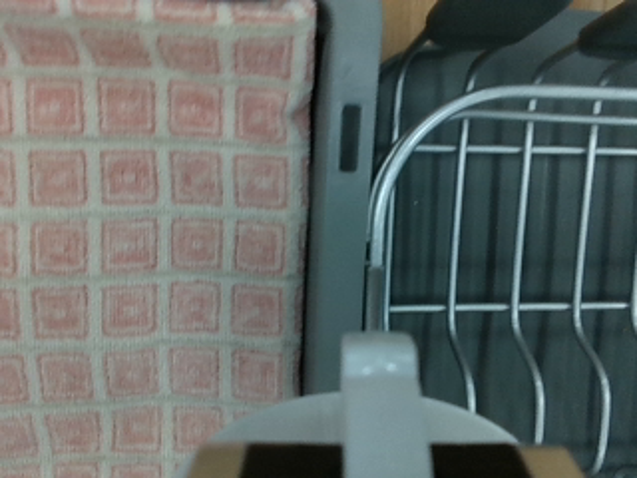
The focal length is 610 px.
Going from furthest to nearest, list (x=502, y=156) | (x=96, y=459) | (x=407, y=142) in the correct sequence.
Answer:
(x=502, y=156) > (x=96, y=459) > (x=407, y=142)

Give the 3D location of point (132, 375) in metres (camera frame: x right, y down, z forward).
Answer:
(-0.070, 0.049, 0.218)

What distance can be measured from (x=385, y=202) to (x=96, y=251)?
0.324 feet

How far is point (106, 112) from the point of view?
0.200 m

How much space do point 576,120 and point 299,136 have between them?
0.111 metres

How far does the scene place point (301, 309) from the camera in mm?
218

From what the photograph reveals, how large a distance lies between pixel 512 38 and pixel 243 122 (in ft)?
0.323

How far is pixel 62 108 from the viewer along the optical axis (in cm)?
19.8

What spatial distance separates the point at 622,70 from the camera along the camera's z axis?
306 mm

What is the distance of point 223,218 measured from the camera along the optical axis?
21.0 cm

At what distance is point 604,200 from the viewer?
0.309 m

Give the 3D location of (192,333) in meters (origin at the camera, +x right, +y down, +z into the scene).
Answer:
(-0.049, 0.034, 0.217)

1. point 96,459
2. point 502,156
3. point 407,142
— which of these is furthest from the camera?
point 502,156

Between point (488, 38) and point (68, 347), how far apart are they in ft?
0.594

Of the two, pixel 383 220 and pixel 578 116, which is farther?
pixel 578 116

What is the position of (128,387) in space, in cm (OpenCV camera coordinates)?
(-7.2, 5.3, 21.9)

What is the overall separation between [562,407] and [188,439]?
0.197m

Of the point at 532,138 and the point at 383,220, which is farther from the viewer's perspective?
the point at 532,138

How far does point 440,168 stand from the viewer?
294mm

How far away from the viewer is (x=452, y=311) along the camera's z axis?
0.278m

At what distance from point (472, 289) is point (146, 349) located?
0.533 ft

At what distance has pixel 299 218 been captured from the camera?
8.18 inches
